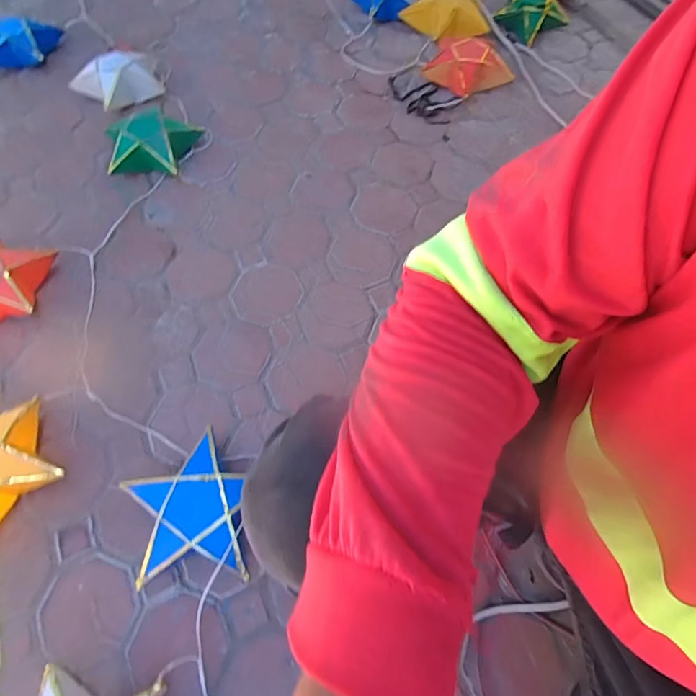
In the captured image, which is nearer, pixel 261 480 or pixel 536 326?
pixel 536 326

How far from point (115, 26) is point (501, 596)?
189.1 cm

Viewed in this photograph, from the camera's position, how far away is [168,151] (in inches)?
40.77

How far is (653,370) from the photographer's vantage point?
198 mm

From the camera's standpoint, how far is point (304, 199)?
1.057 metres

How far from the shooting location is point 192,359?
880mm

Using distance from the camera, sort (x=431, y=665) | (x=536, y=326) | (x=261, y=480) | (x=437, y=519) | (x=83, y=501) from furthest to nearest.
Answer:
(x=83, y=501) > (x=261, y=480) > (x=536, y=326) > (x=437, y=519) > (x=431, y=665)

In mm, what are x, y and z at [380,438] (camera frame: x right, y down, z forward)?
(16, 45, 205)

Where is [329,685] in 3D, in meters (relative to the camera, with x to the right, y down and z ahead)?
(-0.006, 0.117, 0.143)

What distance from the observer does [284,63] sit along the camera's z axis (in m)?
1.282

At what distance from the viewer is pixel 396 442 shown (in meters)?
0.200

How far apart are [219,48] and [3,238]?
34.05 inches

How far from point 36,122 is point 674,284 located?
1.593m

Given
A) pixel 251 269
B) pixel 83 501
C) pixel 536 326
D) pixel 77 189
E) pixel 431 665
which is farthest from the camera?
pixel 77 189

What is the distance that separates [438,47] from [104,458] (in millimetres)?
1420

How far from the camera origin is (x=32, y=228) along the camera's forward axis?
0.986 m

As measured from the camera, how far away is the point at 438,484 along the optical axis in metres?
0.188

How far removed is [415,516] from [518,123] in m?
1.326

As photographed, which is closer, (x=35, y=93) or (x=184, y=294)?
(x=184, y=294)

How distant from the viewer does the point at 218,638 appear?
0.650 meters

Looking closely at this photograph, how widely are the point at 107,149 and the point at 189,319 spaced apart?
55.5 cm

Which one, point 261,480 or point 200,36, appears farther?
point 200,36

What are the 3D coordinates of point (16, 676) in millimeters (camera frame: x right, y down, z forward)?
(-521, 519, 655)
